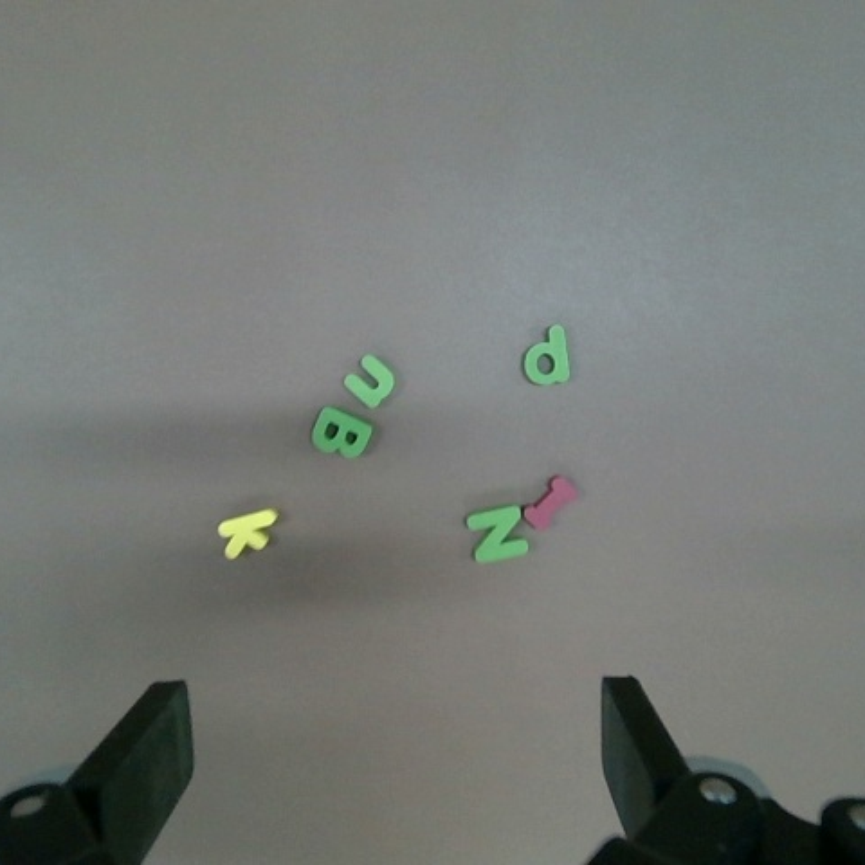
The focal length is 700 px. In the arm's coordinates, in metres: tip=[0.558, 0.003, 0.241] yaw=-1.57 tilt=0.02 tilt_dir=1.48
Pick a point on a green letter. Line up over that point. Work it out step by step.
Green letter: at (341, 433)
Where the gripper would land: (429, 489)
Offset right in the image ≈ -0.049 m
Offset up in the image ≈ 0.035 m
Image right, in the arm's axes = (cos(yaw), sin(yaw)) = (cos(-1.57), sin(-1.57)) = (0.001, -1.000)
Image up, in the arm's axes = (-sin(yaw), cos(yaw)) = (1.000, 0.001)
Move = offset right · image right + offset up · image up = -0.049 · (0.001, -1.000) + 0.035 · (1.000, 0.001) = (0.035, 0.049) m
Target = tip + move = (0.558, 0.003) + (0.035, 0.049) = (0.593, 0.052) m
Length of the move = √(0.035² + 0.049²) = 0.060 m
Already lined up (within 0.02 m)? 0.060 ≥ 0.02, so no
